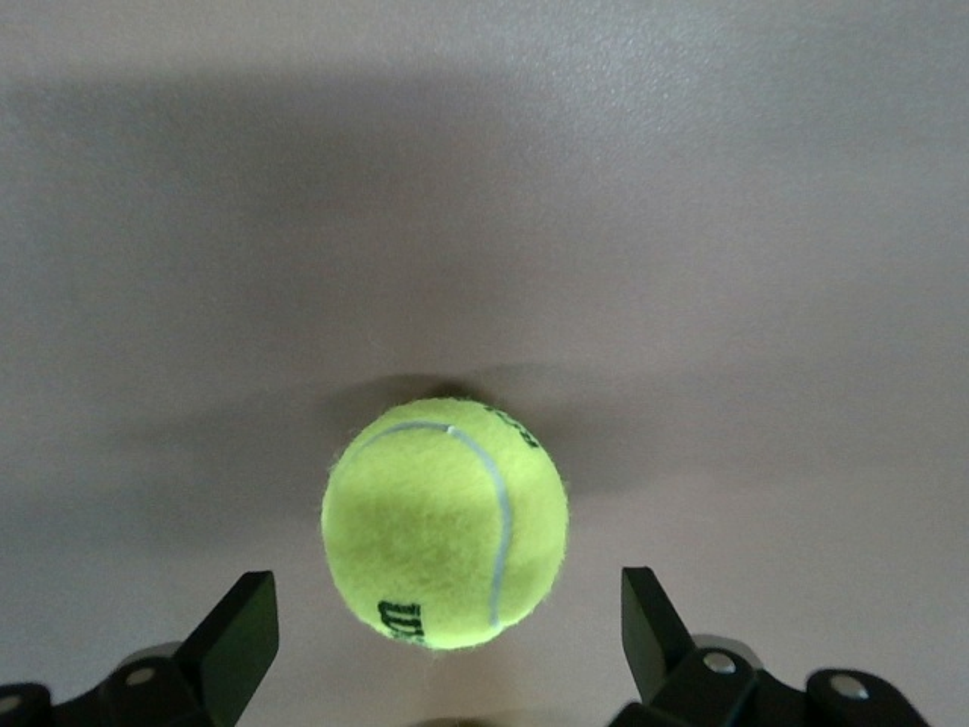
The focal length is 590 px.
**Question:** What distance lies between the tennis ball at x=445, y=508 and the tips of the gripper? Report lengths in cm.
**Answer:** 3.6 centimeters from the fingertips.

